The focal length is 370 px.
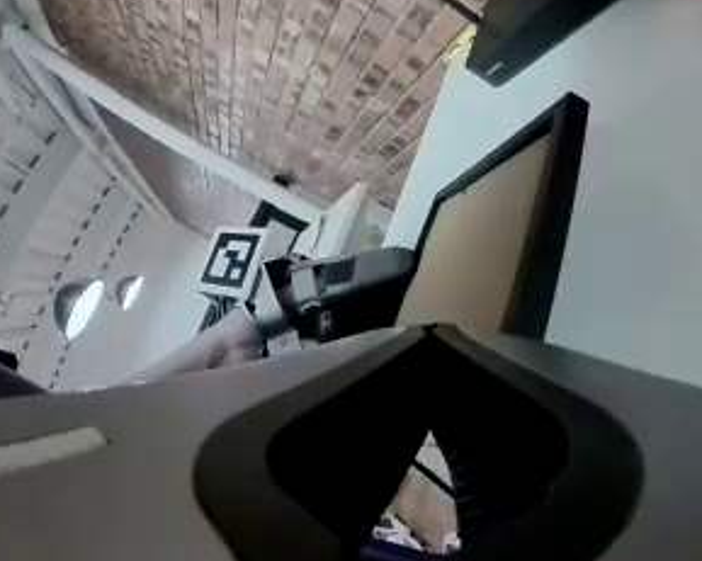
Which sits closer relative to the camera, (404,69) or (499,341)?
(499,341)

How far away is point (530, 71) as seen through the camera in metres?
0.288

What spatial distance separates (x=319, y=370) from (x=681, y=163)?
0.180 meters

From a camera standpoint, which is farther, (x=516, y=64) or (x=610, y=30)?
(x=516, y=64)

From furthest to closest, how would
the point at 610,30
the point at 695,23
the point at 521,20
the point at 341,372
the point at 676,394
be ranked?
the point at 521,20, the point at 610,30, the point at 695,23, the point at 341,372, the point at 676,394

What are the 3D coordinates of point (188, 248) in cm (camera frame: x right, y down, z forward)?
(-222.9, -33.8, 508.4)

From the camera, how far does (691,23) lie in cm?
11.8

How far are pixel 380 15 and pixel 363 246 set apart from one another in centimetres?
53.0

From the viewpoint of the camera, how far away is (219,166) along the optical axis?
157.3 centimetres

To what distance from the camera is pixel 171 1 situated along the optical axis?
0.842 meters

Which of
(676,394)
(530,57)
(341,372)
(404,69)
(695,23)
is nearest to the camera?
(676,394)

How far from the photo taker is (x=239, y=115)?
138.0 cm

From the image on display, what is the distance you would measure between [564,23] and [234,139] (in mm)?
1680

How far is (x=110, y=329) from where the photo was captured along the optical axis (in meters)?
4.851

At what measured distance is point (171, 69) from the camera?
124.3 cm

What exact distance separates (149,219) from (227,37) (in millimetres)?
4560

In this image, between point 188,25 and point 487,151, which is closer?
point 487,151

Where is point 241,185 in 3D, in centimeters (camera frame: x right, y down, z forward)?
(-49.9, -39.9, 162.4)

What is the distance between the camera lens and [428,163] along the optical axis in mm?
468

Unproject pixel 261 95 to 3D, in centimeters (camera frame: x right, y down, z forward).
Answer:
(-33.4, -60.7, 115.9)

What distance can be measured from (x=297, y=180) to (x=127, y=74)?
98.4cm

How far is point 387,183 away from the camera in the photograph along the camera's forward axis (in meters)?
1.427

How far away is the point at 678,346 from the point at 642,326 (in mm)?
20
